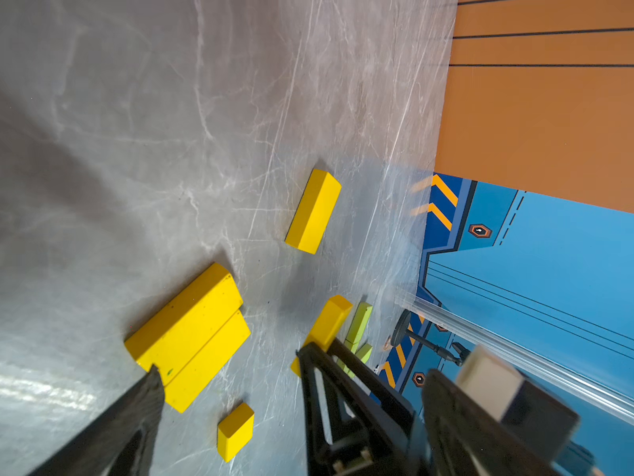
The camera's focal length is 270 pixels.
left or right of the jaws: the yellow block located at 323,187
right
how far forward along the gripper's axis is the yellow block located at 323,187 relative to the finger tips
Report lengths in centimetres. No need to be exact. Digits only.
14
